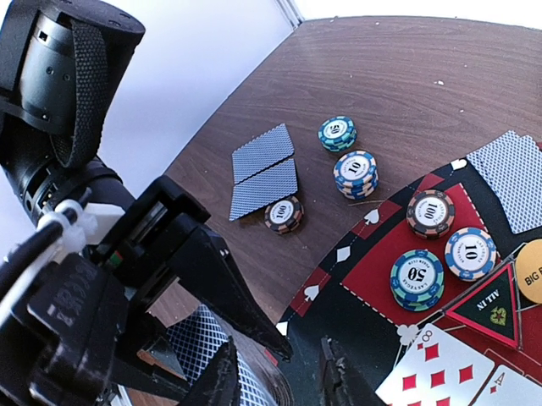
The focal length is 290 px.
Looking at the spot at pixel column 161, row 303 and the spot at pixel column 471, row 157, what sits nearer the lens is the spot at pixel column 471, row 157.
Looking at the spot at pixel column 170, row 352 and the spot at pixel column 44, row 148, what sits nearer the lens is the spot at pixel column 44, row 148.
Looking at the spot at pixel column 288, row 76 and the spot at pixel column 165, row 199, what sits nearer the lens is the spot at pixel column 165, row 199.
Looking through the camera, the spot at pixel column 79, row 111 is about 99 millimetres away.
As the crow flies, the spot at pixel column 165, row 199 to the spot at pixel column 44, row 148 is 79 millimetres.
